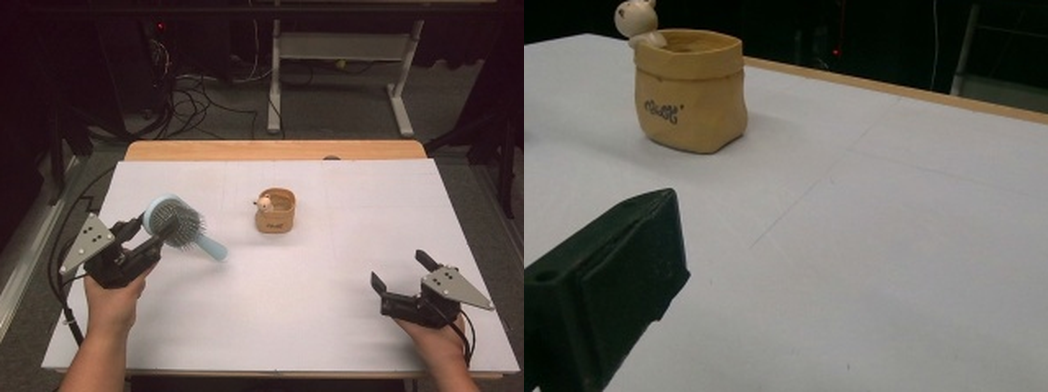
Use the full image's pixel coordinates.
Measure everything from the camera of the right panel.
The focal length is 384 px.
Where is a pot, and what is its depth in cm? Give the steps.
Location: (690, 90)
Opposite edges: (635, 93), (742, 89)
Span in pixels = √((742 − 635)² + (93 − 89)²) = 107 px
Physical span ≈ 7.9 cm
Depth = focal length × physical span / span in pixels = 384 × 7.9 / 107 = 28.4 cm
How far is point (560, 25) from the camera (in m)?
1.11
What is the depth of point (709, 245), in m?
0.21
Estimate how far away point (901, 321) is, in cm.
17.3
